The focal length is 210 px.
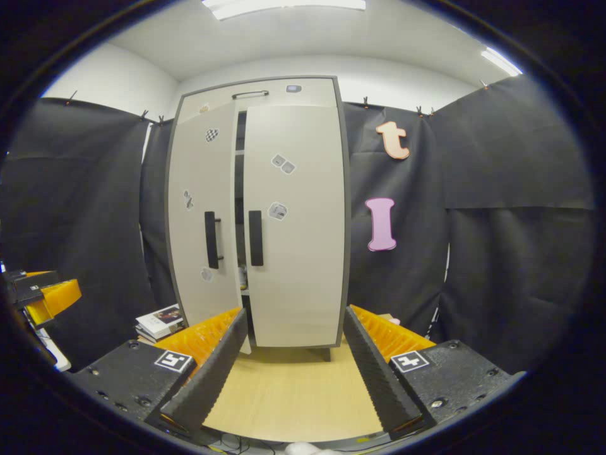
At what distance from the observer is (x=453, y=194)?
2.886ft

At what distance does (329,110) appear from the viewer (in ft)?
1.57

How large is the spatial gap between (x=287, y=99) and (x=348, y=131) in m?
0.68

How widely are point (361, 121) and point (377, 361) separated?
131.3cm

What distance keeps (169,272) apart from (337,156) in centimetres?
111.9

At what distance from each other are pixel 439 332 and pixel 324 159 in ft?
4.51

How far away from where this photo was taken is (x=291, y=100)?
0.49m

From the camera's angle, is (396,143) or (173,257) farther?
(396,143)

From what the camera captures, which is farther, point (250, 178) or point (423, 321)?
point (423, 321)

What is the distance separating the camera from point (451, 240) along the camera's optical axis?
3.081 ft

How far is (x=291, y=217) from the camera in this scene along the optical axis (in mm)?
484

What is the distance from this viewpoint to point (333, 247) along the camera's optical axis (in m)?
0.50

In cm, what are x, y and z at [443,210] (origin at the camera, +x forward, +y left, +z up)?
(97.1, -82.3, 12.0)

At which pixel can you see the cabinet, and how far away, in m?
(296,215), 0.485 m

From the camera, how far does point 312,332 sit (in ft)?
1.69

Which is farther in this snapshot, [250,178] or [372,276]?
[372,276]

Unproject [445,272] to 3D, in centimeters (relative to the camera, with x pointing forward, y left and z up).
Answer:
(98.5, -88.4, -30.0)

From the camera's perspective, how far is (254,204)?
469mm
